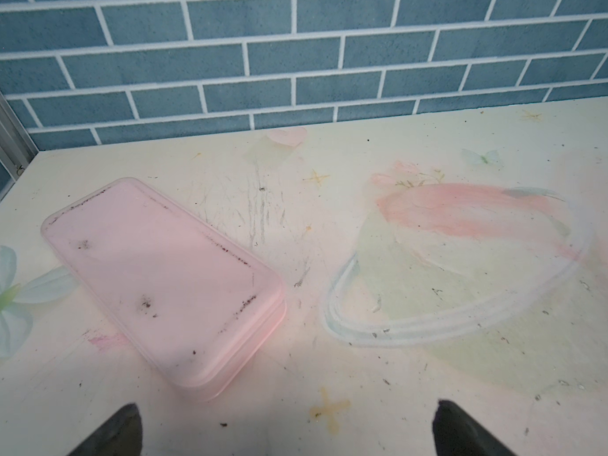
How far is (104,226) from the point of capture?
23.1 centimetres

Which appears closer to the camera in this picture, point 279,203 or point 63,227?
point 63,227

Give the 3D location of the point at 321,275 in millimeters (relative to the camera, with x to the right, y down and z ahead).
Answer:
(13, 37, 239)

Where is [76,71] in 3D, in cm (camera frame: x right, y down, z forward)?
(-27.7, -17.7, 35.2)

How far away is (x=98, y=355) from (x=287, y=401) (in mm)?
130

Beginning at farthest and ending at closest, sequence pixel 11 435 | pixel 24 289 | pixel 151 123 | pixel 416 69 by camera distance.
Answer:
pixel 416 69 > pixel 151 123 > pixel 24 289 > pixel 11 435

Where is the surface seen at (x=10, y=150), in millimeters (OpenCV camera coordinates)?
(-379, -95, 365)

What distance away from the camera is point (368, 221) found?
0.285 meters

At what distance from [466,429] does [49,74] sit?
495 mm

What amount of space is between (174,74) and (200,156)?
0.112 m

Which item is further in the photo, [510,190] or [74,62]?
[74,62]

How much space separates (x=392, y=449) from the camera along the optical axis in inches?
6.25

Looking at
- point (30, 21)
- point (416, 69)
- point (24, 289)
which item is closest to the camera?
point (24, 289)

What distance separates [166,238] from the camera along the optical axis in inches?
8.77

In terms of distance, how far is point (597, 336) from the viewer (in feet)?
0.691

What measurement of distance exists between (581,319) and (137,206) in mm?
347

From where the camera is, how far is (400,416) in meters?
0.170

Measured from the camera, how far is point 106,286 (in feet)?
0.624

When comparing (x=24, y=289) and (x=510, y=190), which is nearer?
(x=24, y=289)

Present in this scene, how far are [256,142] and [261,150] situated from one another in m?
0.021

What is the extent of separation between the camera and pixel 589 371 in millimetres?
194

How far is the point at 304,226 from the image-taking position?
0.278 m

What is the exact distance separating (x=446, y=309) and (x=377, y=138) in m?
0.232
